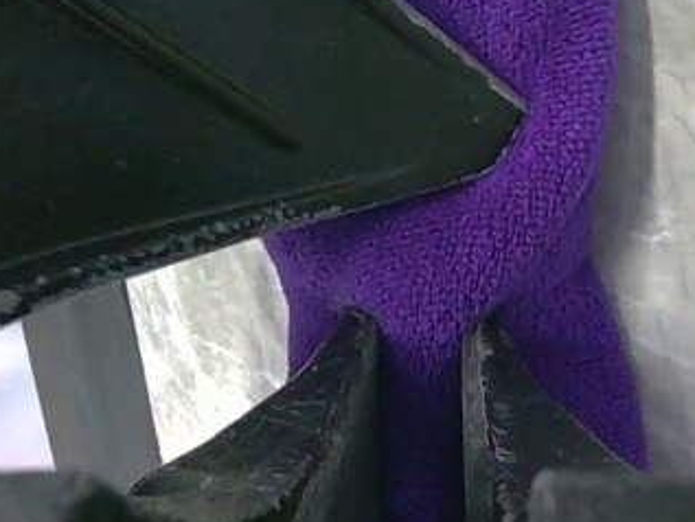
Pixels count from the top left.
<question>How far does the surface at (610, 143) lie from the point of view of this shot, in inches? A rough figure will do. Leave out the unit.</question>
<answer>6</answer>
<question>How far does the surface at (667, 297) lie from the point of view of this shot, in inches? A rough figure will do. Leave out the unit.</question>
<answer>6</answer>
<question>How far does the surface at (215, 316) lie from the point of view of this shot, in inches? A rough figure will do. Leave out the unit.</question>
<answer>11</answer>
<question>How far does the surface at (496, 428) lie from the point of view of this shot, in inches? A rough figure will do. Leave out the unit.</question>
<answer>4</answer>
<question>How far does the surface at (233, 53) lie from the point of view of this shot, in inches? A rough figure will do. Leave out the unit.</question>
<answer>4</answer>
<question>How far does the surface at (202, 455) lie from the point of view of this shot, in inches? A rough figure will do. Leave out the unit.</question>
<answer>3</answer>
